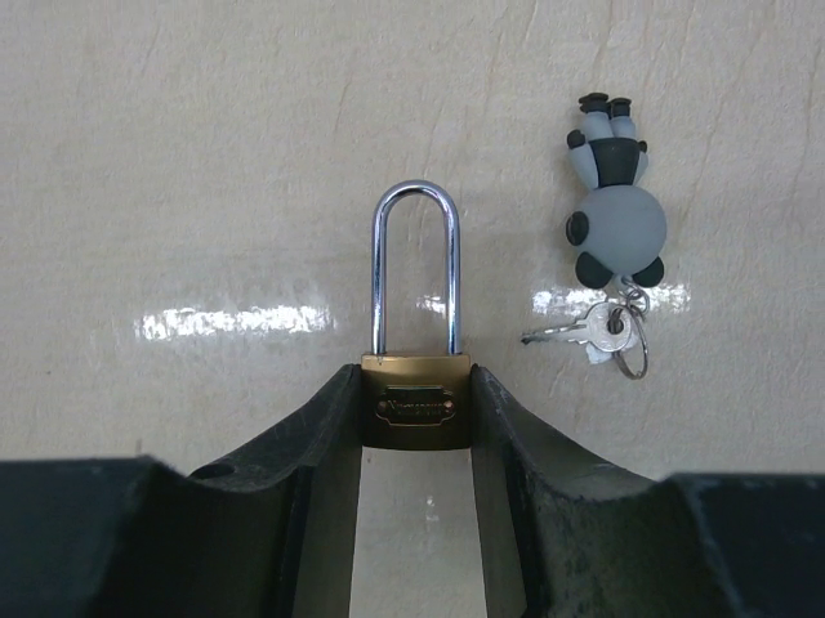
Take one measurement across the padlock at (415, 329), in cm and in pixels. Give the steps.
Real span ≈ 7.8 cm
Endpoints: (415, 180), (415, 449)
Span in pixels = 449 - 180 = 269 px
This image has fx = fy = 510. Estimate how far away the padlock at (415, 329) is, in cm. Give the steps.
Distance = focal length × real span / span in pixels = 510 × 7.8 / 269 = 14.8 cm
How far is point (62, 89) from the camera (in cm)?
18.0
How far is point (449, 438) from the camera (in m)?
0.137
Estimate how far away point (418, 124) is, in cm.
16.6
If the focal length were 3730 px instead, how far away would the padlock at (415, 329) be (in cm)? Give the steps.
Distance = focal length × real span / span in pixels = 3730 × 7.8 / 269 = 108.2 cm
